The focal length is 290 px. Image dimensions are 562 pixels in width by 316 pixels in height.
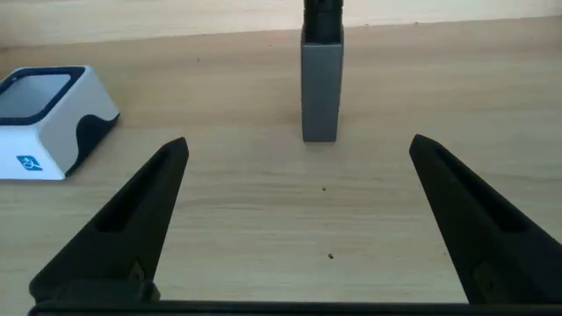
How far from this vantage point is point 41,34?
563 mm

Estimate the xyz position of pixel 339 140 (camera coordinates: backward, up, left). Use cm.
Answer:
(-28.6, 1.8, -5.9)

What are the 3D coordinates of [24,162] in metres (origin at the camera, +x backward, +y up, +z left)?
(-0.256, -0.004, 0.230)

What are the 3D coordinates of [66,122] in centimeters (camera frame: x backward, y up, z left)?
(-27.1, 3.4, 20.3)

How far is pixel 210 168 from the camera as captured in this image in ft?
0.888

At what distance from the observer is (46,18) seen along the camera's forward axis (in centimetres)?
54.2

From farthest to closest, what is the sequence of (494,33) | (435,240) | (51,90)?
(494,33) → (51,90) → (435,240)

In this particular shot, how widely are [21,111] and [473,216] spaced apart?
0.349 m

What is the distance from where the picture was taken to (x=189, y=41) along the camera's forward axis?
1.691 feet

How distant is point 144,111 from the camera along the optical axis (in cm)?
35.5

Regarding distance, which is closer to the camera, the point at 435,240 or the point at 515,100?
the point at 435,240

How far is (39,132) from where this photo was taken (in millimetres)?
243

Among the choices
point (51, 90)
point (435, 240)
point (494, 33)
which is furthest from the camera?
point (494, 33)

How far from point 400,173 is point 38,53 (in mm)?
676

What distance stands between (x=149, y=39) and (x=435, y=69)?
49.1cm

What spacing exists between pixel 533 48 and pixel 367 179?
14.47 inches

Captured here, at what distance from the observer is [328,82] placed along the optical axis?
0.239 m

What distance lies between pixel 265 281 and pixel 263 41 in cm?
40.8

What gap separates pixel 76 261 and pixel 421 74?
407 millimetres

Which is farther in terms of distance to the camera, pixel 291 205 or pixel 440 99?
pixel 440 99

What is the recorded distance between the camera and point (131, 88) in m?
0.404

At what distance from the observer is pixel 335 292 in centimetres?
18.6

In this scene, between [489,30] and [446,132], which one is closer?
[446,132]
